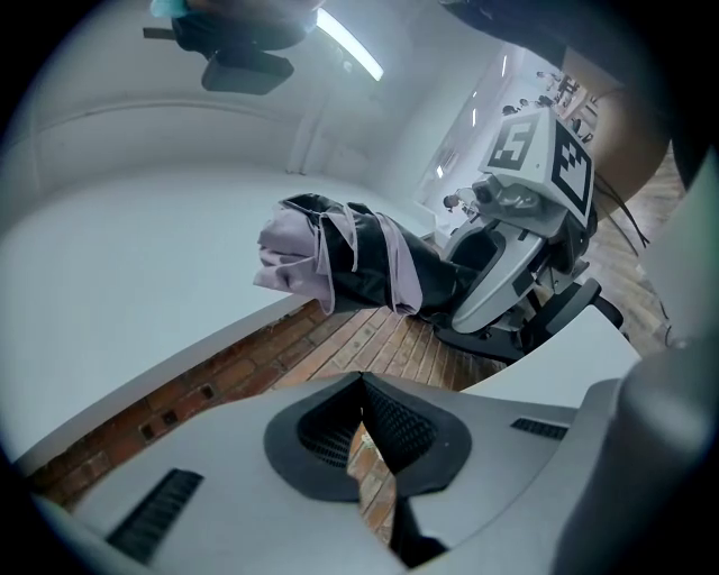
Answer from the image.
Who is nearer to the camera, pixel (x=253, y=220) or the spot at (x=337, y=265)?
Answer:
spot at (x=337, y=265)
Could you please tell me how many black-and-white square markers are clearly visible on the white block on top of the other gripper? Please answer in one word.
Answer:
Two
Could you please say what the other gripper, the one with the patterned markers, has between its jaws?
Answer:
Black and lilac fabric
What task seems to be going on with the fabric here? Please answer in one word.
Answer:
Folding
